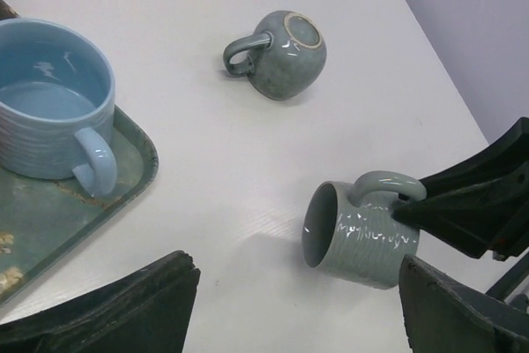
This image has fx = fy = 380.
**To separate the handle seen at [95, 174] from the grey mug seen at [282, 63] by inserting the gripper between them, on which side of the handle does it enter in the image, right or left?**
Right.

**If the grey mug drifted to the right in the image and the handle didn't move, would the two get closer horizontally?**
No.

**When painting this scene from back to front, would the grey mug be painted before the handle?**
Yes.

